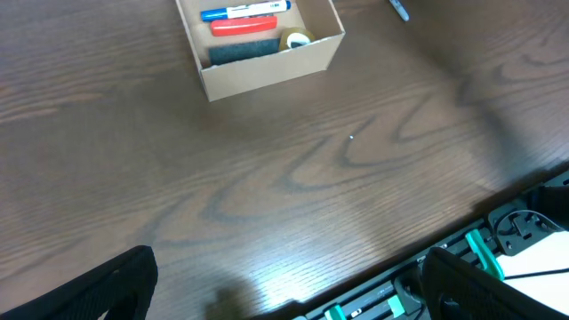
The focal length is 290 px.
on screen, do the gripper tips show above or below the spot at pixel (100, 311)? In the image, the gripper tips are above the spot at pixel (100, 311).
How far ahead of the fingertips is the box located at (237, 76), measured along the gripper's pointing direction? Estimated 31.6 centimetres.
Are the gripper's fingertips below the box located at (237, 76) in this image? Yes.
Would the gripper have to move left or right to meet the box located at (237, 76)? Left, as far as I can tell.
